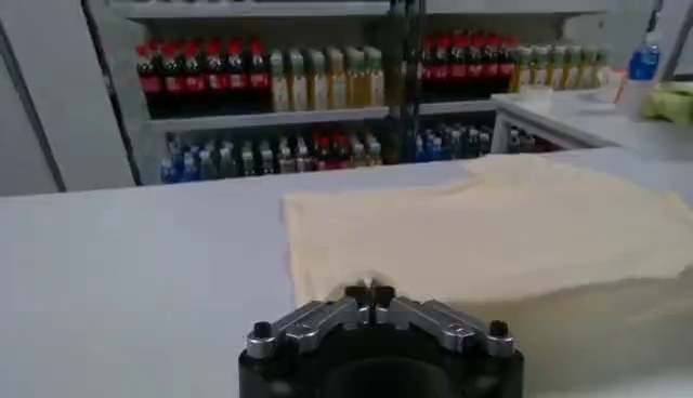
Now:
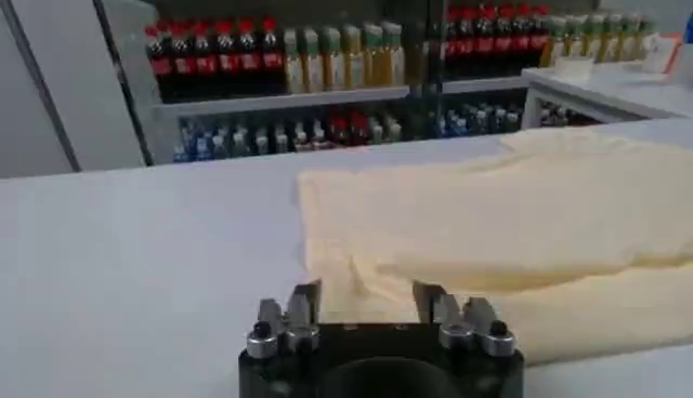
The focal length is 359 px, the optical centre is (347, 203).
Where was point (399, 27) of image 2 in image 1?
[379, 52]
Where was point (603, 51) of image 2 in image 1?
[565, 79]
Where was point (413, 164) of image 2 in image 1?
[385, 187]
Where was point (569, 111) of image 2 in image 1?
[534, 134]
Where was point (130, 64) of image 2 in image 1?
[121, 82]
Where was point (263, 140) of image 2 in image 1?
[249, 155]
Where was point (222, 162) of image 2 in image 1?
[211, 183]
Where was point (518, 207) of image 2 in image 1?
[472, 227]
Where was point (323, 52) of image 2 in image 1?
[307, 74]
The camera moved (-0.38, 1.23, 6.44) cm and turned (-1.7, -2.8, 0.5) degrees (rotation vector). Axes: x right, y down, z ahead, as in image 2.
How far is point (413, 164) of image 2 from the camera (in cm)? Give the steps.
In image 1: (385, 187)
Lens distortion: small
With the camera's turn undone = (385, 187) rotated by (1.7, 2.8, -0.5) degrees = (403, 176)
Disparity in y = 176 - 164 = 12 px
Pixels from centre = 176 - 203 = -27 px
Depth = (focal length * move down - pixels from centre * move ahead) / disparity = (359 * 1.23 - (-27) * 6.44) / 12 = (441.57 - (-173.88)) / 12 = 615.45 / 12 = 51.3 cm
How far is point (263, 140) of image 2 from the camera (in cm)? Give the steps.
In image 1: (249, 155)
Lens distortion: small
With the camera's turn undone = (249, 155) rotated by (1.7, 2.8, -0.5) degrees = (267, 146)
Disparity in y = 146 - 140 = 6 px, too small to triangulate
Depth by eye ≈ 129.8 cm
